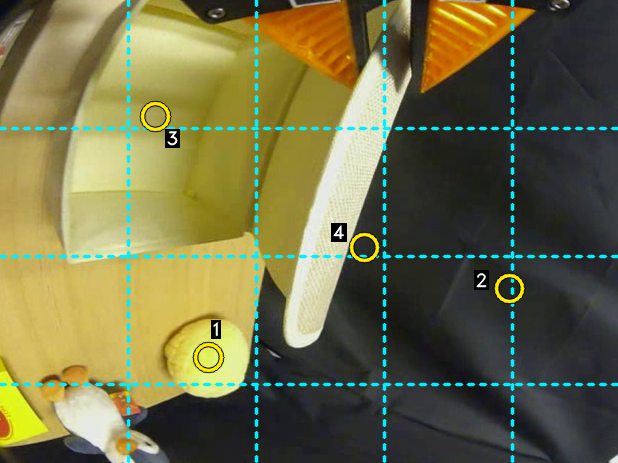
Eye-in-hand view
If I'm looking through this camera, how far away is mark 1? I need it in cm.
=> Roughly 50.5 centimeters
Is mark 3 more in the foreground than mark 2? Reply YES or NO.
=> YES
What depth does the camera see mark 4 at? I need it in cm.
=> Roughly 89.4 centimeters
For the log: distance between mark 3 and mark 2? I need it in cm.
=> Roughly 79.6 centimeters
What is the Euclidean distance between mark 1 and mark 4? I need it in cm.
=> Roughly 54.5 centimeters
